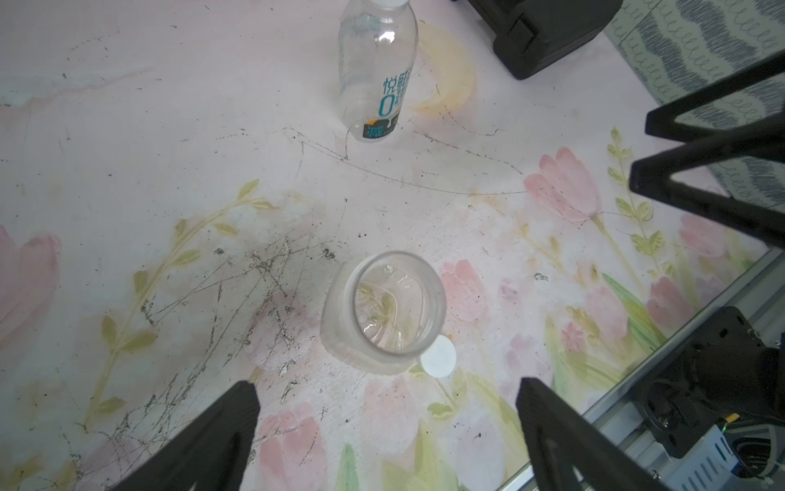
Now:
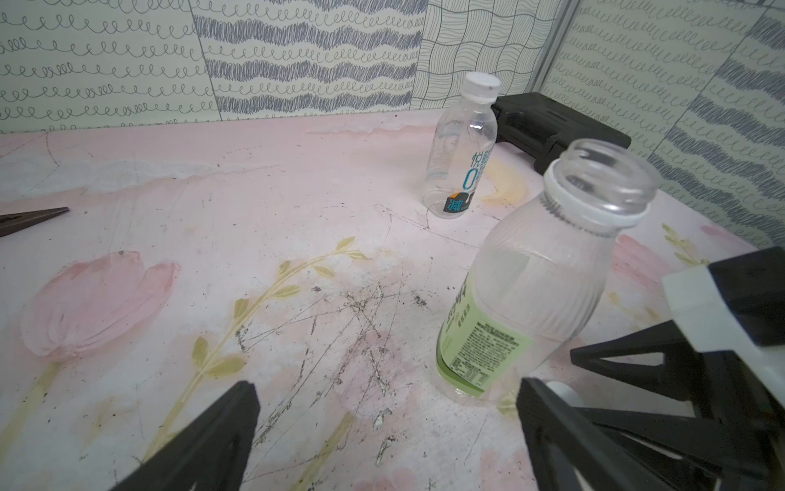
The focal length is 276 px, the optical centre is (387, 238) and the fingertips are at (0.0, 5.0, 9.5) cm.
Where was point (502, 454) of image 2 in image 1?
[383, 383]
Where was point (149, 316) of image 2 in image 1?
[44, 301]
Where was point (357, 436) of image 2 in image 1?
[265, 384]
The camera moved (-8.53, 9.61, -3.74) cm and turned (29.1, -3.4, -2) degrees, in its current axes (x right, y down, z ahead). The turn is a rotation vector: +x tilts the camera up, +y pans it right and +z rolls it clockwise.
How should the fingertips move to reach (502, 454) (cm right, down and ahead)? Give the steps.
Match in image 1: (383, 383)
Lens distortion: small
With the camera's turn undone = (383, 383) rotated by (-29.1, 3.4, 2) degrees = (391, 660)
Parallax in y = 660 − 454 = 206 px
Pixels from centre = 660 − 238 = 422 px
Depth = (focal length × move down − pixels from centre × move ahead) ÷ parallax = (276 × 9.61 − 422 × (-3.74)) ÷ 206 = (2652.36 − (-1578.28)) ÷ 206 = 4230.64 ÷ 206 = 20.5 cm
Right of the camera ≈ 8.6 cm
Down from the camera ≈ 15.1 cm
Offset = (right, down, depth) − fingertips = (8.6, 15.1, 20.5) − (0.0, 5.0, 9.5) = (8.6, 10.1, 11.0) cm
Between the fingers? no
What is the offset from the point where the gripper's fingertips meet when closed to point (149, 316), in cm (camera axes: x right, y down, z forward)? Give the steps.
Match in image 1: (44, 301)
Lens distortion: small
With the camera's turn undone = (44, 301) rotated by (-29.1, 3.4, 2) degrees = (-7, 455)
Parallax in x = -7 − 149 = -156 px
Pixels from centre = -7 − 387 = -394 px
Depth = (focal length × move right − pixels from centre × move ahead) ÷ parallax = (276 × (-8.53) − (-394) × (-3.74)) ÷ (-156) = (-2354.28 − 1473.56) ÷ (-156) = -3827.84 ÷ (-156) = 24.5 cm
Right of the camera ≈ -21.2 cm
Down from the camera ≈ 6.6 cm
Offset = (right, down, depth) − fingertips = (-21.2, 6.6, 24.5) − (0.0, 5.0, 9.5) = (-21.2, 1.6, 15.0) cm
Between the fingers? no
